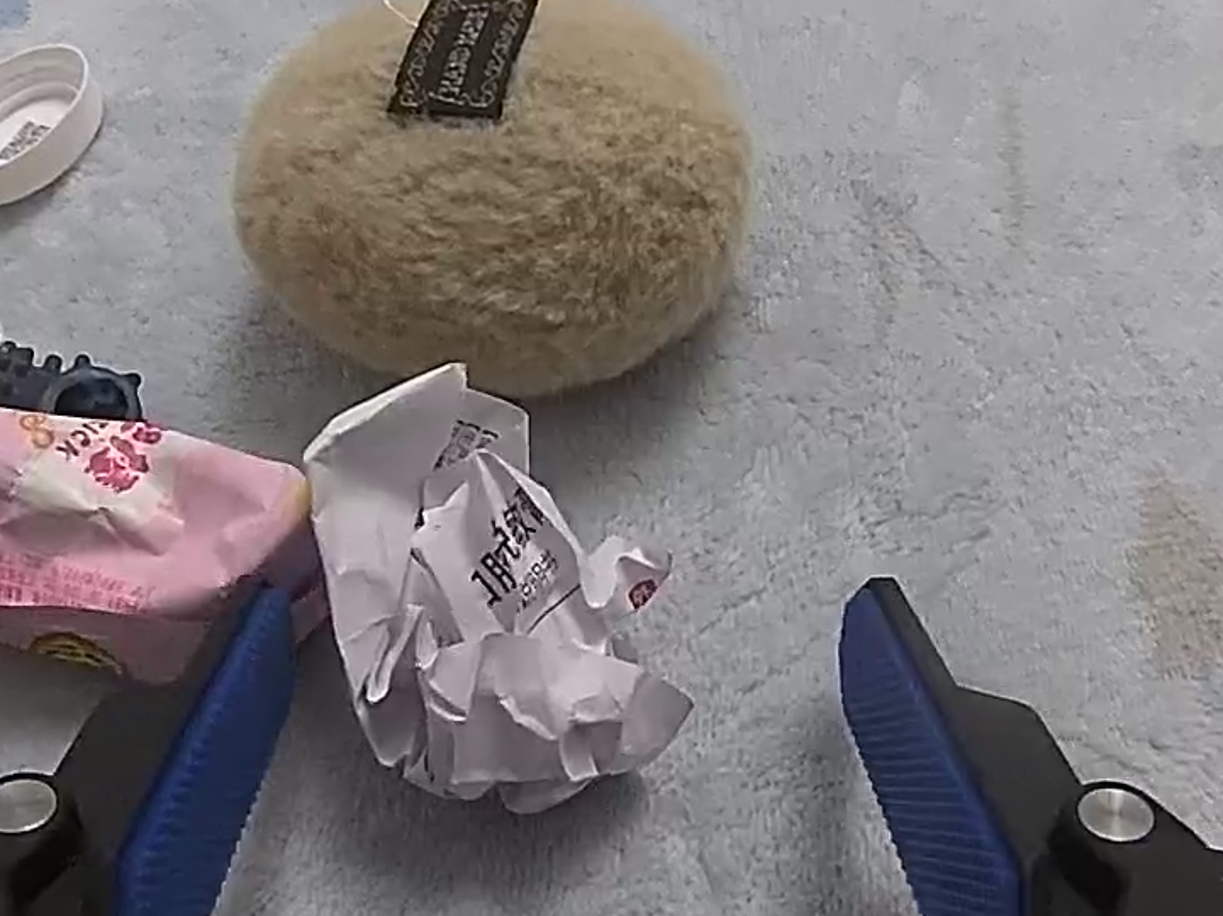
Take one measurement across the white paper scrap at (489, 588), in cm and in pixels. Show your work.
Actual size ≈ 3.6 cm
Opposite edges: (335, 633), (638, 546)
Size in the image = √((638 - 335)² + (633 - 546)²) = 315 px
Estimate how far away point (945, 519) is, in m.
0.14
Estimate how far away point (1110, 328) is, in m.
0.15
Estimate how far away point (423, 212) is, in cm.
13.1
